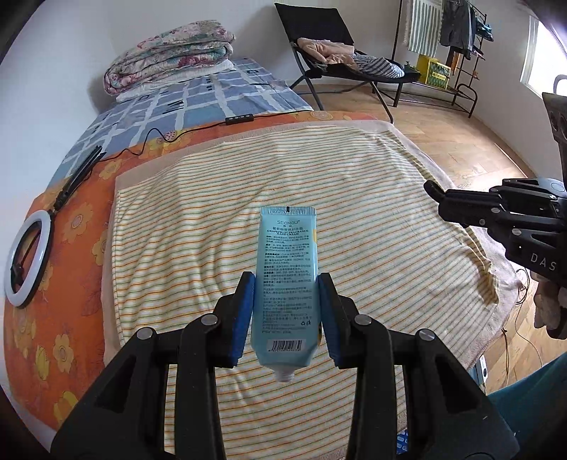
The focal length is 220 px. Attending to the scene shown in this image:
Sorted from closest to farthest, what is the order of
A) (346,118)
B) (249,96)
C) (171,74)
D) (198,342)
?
(198,342) → (346,118) → (249,96) → (171,74)

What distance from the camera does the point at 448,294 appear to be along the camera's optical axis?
21.8 centimetres

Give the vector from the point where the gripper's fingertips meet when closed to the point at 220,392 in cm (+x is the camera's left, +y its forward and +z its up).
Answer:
(6.1, 2.5, -12.7)

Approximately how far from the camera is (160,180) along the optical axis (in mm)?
318

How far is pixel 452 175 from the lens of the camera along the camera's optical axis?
2.970 ft

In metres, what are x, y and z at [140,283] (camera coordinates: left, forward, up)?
(0.176, 0.217, -0.073)

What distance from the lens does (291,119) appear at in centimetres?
49.6

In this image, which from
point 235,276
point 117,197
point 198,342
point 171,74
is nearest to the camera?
point 198,342

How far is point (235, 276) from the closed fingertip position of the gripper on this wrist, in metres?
0.118

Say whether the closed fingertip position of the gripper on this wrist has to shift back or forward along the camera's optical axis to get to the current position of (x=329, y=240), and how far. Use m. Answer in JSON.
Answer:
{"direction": "forward", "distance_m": 0.135}

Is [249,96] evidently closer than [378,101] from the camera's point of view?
Yes

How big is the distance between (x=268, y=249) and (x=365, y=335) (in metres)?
0.074

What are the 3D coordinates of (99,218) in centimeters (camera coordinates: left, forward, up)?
(33.7, 29.2, 0.8)

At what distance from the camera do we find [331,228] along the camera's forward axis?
0.275 metres

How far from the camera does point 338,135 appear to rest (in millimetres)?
412

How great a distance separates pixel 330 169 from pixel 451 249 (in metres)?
0.236

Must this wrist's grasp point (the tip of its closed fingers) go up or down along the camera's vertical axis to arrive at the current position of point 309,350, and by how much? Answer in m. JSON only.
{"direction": "down", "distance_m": 0.026}

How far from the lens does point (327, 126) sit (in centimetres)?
42.0

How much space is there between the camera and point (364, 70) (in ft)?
2.643

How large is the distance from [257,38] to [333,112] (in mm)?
1265

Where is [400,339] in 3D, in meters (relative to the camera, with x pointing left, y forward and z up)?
(-0.044, 0.066, -0.044)

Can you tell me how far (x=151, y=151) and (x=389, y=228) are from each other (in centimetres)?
49.1

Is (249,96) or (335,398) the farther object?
(249,96)

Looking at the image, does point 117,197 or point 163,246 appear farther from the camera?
point 117,197

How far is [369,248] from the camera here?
0.259 meters

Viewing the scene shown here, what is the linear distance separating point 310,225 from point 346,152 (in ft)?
0.960

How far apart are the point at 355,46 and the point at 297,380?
2045mm
